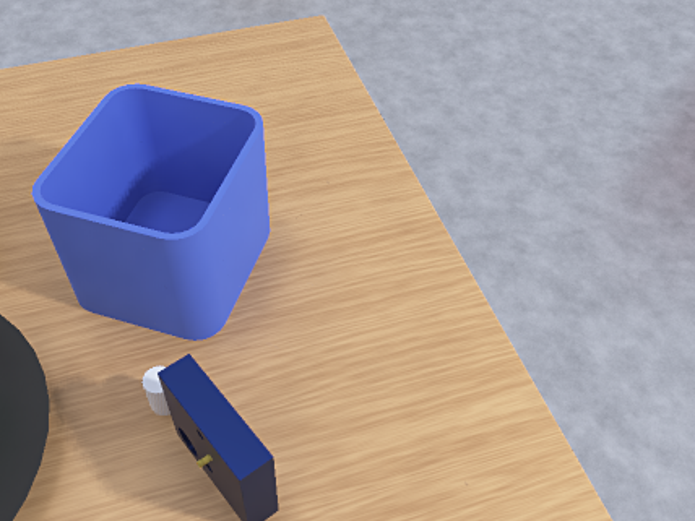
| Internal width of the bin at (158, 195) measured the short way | 4 inches |
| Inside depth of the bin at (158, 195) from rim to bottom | 4 inches |
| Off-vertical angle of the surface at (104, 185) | 0 deg |
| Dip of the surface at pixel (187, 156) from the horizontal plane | 90 deg |
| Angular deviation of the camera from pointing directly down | 41 deg |
